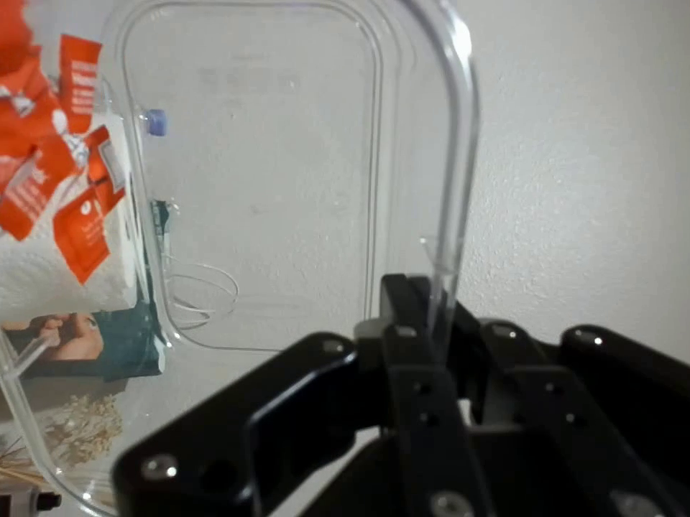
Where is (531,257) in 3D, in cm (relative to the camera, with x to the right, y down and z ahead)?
(25.3, -0.1, 72.9)

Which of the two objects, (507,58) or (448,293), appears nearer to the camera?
(448,293)

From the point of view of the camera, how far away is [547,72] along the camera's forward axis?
67.4cm

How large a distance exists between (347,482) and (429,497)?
0.059 ft

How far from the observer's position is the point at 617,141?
70.5cm

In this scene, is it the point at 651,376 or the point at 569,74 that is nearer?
the point at 651,376

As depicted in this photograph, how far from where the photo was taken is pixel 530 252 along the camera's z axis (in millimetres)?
728

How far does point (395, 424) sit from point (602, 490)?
0.101ft

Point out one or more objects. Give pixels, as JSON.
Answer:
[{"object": "red packets", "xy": [21, 143]}]

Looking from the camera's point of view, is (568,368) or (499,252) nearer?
(568,368)

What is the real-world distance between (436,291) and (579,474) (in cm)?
7.6

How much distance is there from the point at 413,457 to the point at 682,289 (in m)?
0.829

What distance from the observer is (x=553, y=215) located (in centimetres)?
72.0

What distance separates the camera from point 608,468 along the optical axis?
77 millimetres

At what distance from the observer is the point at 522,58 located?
666 millimetres

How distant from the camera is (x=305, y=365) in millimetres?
112

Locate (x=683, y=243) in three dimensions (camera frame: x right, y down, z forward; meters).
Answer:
(0.465, -0.021, 0.749)

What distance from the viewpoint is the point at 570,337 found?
122 millimetres
